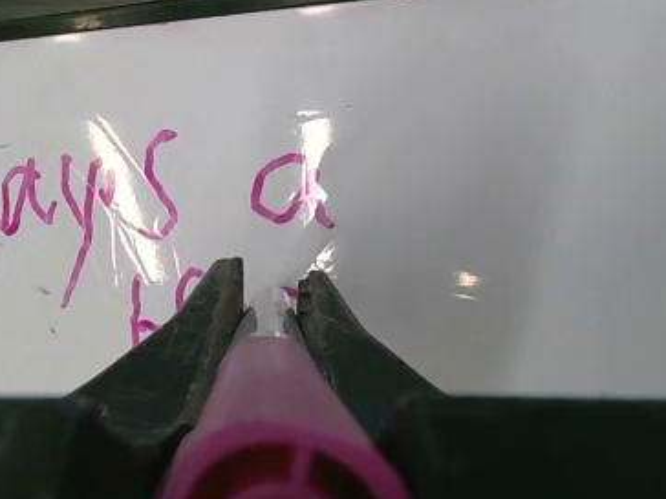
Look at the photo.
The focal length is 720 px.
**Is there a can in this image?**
No

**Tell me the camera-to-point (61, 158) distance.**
20.1 centimeters

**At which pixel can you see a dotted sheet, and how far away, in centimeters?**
I can't find the dotted sheet in this picture.

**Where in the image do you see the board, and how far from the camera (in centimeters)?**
(557, 163), 17.4 centimeters

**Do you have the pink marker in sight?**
Yes

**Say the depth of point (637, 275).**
17.9 centimeters

